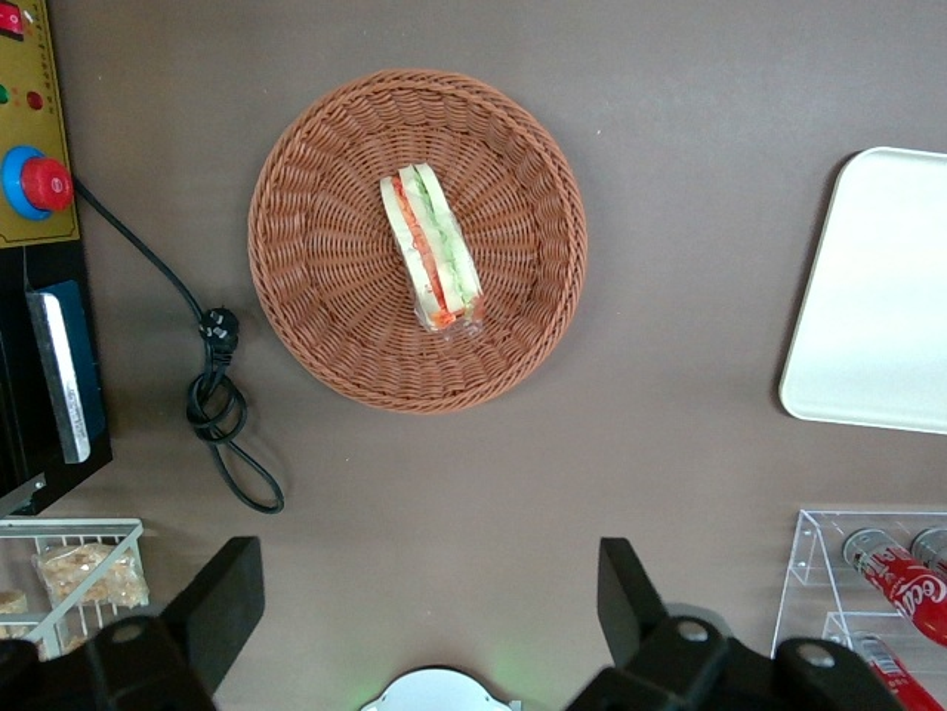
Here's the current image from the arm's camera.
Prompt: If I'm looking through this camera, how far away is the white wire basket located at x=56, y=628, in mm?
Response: 500 mm.

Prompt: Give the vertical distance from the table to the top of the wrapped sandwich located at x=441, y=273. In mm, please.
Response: 125 mm.

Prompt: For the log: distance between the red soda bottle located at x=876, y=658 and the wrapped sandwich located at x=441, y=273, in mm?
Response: 553 mm.

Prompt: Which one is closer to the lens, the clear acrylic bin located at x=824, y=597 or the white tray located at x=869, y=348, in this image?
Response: The white tray.

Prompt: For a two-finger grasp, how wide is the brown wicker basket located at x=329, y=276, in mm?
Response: 289 mm.

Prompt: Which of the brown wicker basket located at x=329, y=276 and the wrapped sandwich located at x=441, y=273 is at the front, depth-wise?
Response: The wrapped sandwich.

